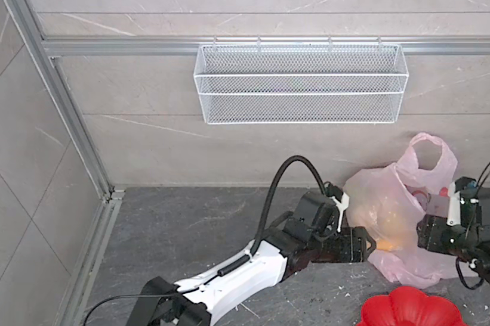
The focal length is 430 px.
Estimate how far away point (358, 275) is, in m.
1.049
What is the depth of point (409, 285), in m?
1.003
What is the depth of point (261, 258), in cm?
63.0
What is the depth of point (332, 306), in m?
0.991
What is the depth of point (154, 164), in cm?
120.5
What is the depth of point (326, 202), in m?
0.718
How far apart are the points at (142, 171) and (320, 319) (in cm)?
65.4
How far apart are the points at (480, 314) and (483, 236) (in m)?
0.375
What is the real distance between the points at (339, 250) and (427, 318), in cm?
30.7
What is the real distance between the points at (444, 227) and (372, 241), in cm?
13.7
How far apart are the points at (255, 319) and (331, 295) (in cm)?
18.7
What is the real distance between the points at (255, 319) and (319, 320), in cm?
14.3
